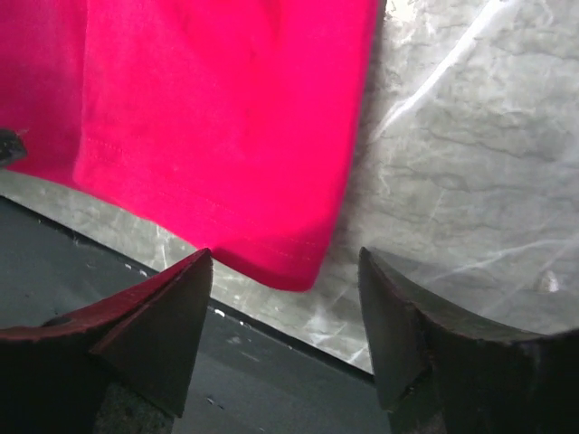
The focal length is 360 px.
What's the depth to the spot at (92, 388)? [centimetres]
Depth: 6.5 cm.

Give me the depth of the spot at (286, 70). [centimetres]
Roughly 12.5 cm.

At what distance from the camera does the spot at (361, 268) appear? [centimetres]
Looks like 14.2 cm.

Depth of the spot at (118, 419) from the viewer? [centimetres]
Depth: 7.7 cm.

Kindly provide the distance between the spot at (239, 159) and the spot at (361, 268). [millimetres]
That's roughly 65 mm.

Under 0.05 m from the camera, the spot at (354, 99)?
no

